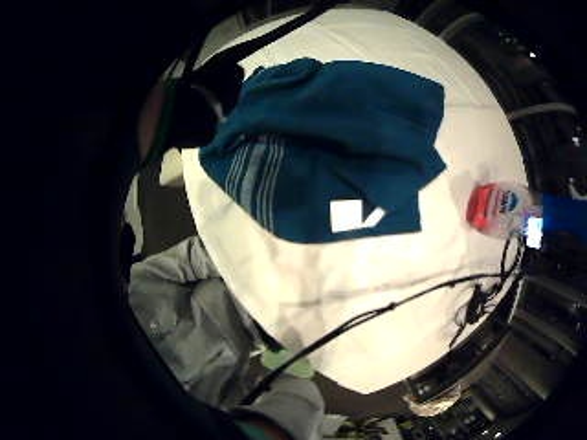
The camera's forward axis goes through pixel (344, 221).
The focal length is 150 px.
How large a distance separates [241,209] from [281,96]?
170mm

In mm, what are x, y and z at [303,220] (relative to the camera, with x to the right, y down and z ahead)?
(-51, -1, 186)

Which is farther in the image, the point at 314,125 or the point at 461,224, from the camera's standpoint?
the point at 461,224

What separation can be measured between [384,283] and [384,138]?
20.7cm

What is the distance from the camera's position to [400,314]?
236mm

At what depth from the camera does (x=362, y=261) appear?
21.2cm

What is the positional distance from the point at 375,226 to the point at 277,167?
150mm

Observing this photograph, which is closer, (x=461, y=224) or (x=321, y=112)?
(x=321, y=112)

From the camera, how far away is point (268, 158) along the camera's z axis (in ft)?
0.57

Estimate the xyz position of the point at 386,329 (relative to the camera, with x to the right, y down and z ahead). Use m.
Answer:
(0.082, 0.211, 0.239)

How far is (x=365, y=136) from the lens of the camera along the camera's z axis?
15.4 cm

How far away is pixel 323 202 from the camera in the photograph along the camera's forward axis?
0.613 feet

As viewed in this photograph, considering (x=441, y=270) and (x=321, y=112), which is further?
(x=441, y=270)

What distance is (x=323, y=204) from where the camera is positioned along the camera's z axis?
0.614 ft

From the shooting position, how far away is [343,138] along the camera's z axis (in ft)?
0.50

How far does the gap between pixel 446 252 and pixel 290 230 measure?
259 millimetres

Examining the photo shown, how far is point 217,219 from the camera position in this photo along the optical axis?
187mm

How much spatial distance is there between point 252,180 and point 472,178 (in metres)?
0.38

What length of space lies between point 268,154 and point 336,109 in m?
0.11

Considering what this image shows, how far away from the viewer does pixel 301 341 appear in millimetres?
230

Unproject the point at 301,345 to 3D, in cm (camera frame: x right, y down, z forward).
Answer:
(-8.7, 25.5, 23.2)
